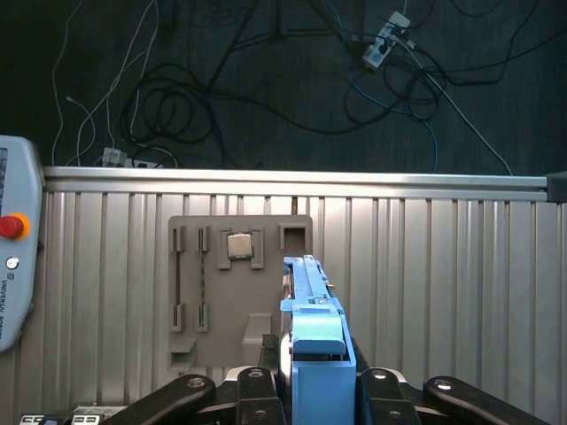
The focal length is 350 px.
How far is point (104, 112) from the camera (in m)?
1.349
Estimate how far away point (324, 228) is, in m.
0.517
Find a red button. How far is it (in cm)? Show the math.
Pixel: (11, 225)
Opposite edges: (11, 216), (11, 238)
Size in the image = 238 - 216 = 22 px
Real size ~ 2.9 cm
Depth = focal length * real size / size in the image = 350 * 2.9 / 22 = 46.1 cm
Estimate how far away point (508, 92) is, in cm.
137.4
